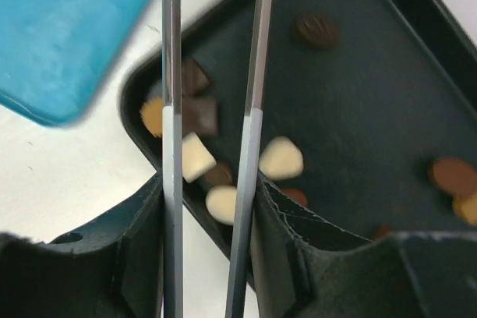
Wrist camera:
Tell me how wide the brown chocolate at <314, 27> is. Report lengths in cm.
3.5 cm.
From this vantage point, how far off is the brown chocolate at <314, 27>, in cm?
25.3 cm.
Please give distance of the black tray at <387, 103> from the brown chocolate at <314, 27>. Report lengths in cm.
8.6 cm.
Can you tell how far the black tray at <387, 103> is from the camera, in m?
0.269 m.
